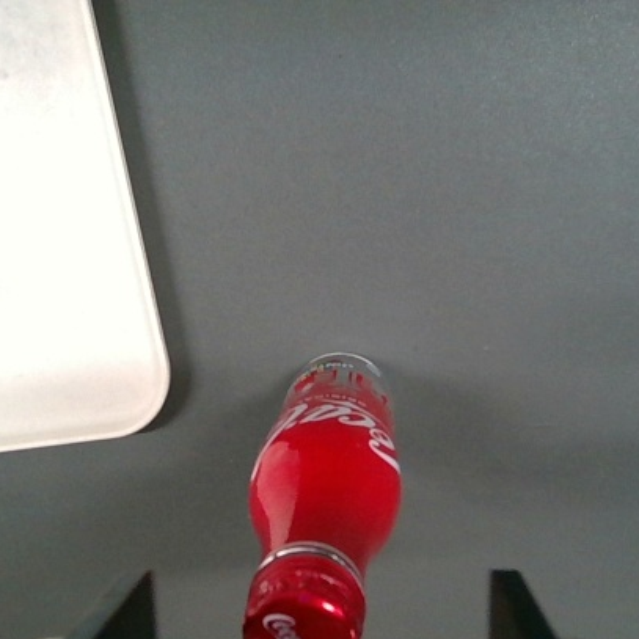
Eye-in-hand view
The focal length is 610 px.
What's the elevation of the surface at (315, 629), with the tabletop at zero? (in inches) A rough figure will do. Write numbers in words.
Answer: seven inches
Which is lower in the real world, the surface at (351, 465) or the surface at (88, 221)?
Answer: the surface at (88, 221)
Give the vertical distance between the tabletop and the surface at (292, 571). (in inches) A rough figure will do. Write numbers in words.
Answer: seven inches
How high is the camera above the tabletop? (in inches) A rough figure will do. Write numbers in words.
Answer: twelve inches
